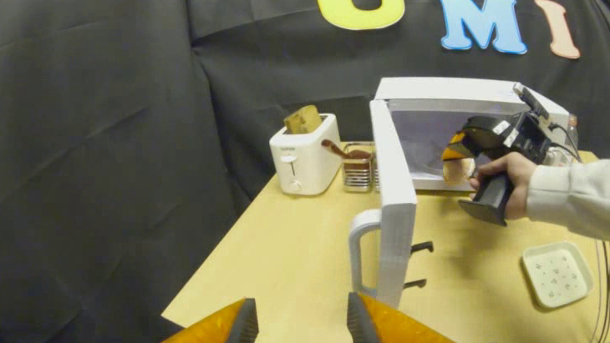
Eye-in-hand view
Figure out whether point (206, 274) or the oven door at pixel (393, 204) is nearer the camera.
oven door at pixel (393, 204)
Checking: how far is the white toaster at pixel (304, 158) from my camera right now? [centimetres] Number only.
65.3
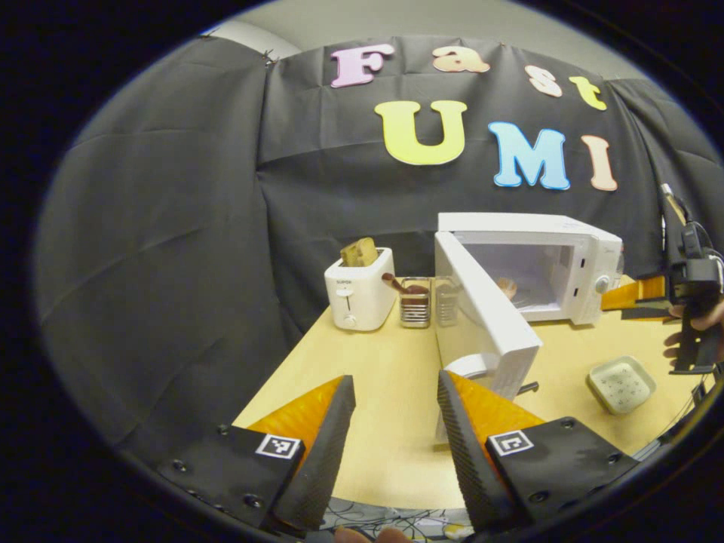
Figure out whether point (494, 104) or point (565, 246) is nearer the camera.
point (565, 246)
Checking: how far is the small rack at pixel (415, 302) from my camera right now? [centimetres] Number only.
56.0
